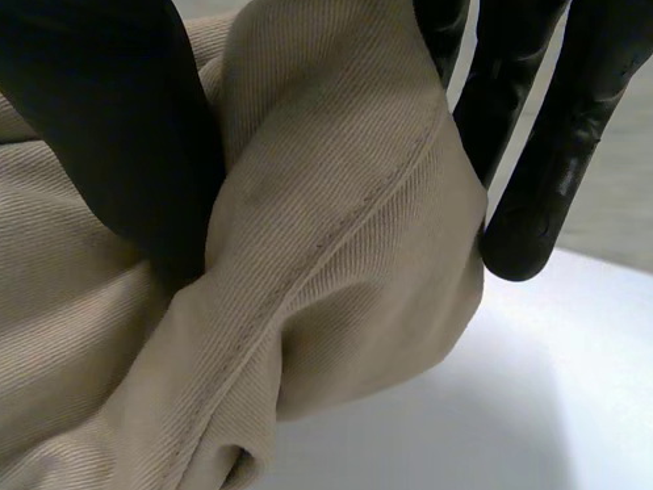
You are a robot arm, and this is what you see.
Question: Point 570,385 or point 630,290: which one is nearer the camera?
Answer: point 570,385

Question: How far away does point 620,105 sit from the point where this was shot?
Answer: 0.42 m

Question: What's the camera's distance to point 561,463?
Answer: 0.25 m

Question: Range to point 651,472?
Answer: 0.25 m

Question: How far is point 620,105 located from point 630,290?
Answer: 0.16 m

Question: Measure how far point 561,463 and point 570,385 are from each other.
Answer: 0.05 m

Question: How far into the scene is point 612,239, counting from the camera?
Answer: 0.45 m

